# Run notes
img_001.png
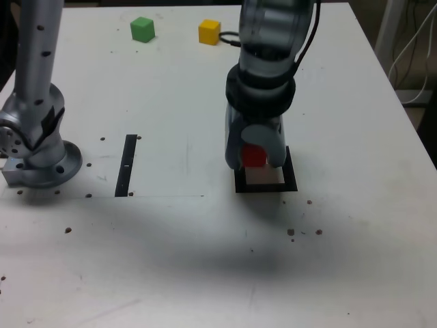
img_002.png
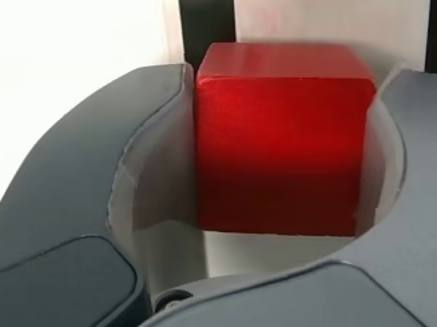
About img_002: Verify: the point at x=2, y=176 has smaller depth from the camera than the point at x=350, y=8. no
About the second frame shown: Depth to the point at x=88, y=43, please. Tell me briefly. Approximately 18 cm.
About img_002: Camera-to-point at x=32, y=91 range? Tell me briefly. Approximately 19 cm.
